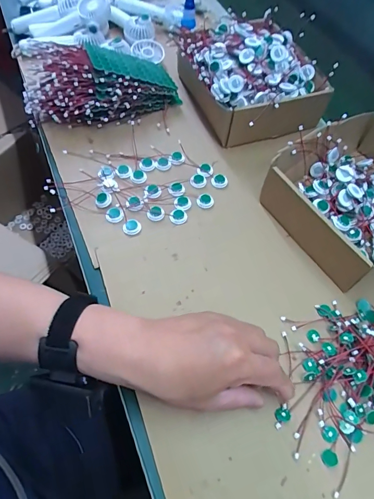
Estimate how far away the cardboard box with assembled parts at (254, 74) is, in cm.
57.8
